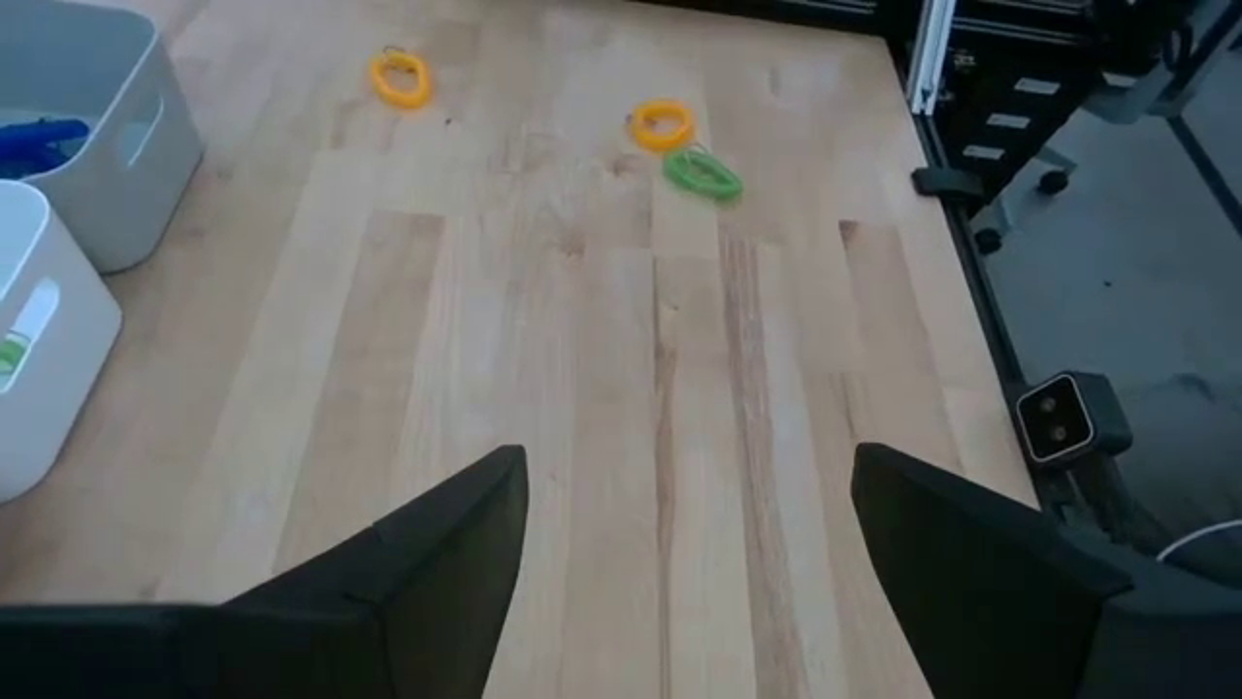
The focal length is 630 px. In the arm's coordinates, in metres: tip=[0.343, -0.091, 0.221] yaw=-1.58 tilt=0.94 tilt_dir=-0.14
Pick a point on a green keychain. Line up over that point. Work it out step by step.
Green keychain: at (695, 171)
Spot straight below the gripper: (568, 655)
Offset right in the image ~ 0.077 m
Offset up in the image ~ 0.325 m
Image right, in the arm's axes = (cos(yaw), sin(yaw)) = (cos(-1.58), sin(-1.58)) = (-0.009, -1.000)
Image up, in the arm's axes = (-sin(yaw), cos(yaw)) = (1.000, -0.009)
Move = offset right * image right + offset up * image up = 0.077 * (-0.009, -1.000) + 0.325 * (1.000, -0.009) = (0.324, -0.080) m
Goal = tip + move = (0.343, -0.091) + (0.324, -0.080) = (0.667, -0.171) m
Length of the move = sqrt(0.324**2 + (-0.080)**2) = 0.334 m
Lined up already (within 0.02 m)? 0.334 >= 0.02, so no
